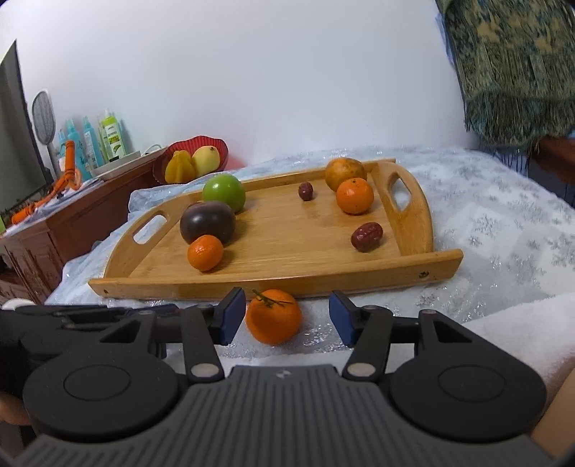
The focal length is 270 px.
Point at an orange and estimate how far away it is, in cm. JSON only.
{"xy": [273, 316], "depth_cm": 17.4}
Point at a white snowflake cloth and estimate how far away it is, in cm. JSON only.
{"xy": [503, 222], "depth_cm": 22.2}
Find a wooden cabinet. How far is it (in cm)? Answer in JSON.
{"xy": [72, 215], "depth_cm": 43.7}
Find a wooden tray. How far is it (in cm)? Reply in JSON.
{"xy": [287, 280], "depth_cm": 19.6}
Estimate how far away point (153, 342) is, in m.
0.07
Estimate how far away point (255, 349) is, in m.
0.18
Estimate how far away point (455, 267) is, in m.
0.17
